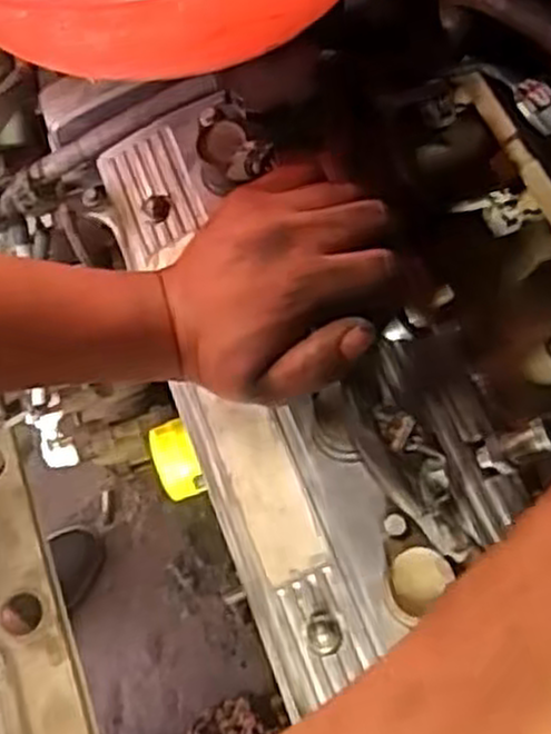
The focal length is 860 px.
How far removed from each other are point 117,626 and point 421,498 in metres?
1.085

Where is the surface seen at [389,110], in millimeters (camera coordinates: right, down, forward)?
(73, -165, 530)

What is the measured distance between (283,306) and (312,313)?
1.5 cm

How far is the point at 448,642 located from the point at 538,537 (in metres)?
0.046

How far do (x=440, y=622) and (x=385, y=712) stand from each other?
34 mm

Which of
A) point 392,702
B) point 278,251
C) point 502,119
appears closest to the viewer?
point 392,702

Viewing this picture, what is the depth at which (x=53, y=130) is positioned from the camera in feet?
1.838

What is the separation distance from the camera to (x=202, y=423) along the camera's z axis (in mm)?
493

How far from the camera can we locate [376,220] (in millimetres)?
428

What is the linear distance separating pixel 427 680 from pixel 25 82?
19.18 inches

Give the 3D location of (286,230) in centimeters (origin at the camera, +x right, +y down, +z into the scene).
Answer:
(0.6, -7.0, 42.9)

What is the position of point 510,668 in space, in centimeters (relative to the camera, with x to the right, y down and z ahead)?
(7.4, 9.2, 28.6)

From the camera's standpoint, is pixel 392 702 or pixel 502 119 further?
pixel 502 119

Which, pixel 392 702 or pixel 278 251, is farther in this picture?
pixel 278 251

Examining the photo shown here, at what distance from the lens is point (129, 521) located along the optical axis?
143.0cm

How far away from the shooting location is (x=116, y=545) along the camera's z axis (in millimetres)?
1427

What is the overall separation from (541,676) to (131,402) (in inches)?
24.58

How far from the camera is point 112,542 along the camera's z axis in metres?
1.429

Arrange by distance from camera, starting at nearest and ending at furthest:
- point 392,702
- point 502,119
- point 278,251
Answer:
point 392,702 < point 278,251 < point 502,119

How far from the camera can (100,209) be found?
58.8 centimetres

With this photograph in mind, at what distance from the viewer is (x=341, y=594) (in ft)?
1.487

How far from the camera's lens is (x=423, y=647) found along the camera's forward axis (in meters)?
0.306
